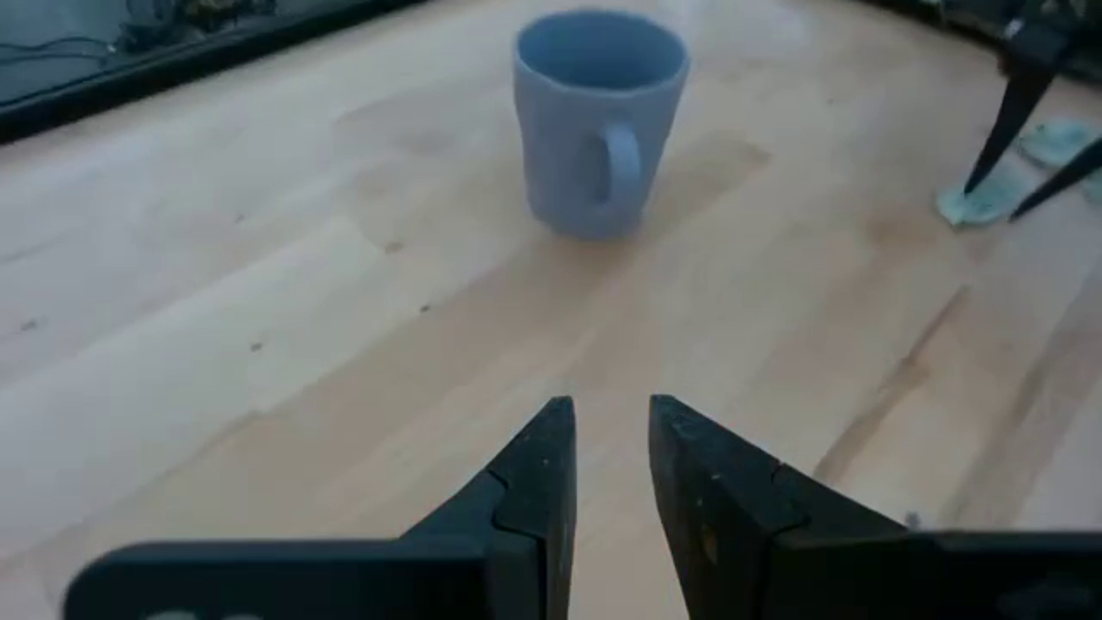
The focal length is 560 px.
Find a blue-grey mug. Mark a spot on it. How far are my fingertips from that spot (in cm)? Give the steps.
Where the fingertips would meet: pixel (607, 413), depth ≈ 11.0 cm
Blue-grey mug: pixel (598, 61), depth ≈ 31.1 cm
Forward = object depth − fingertip depth = 31.1 − 11.0 = 20.1 cm
Right of the fingertips ≈ 1.4 cm
Down from the fingertips ≈ -16.2 cm
Straight-line distance = √(forward² + right² + down²) = √(20.1² + 1.4² + (-16.2)²) = 25.9 cm
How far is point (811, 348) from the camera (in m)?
0.286
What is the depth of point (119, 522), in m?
0.224
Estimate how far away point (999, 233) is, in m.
0.344
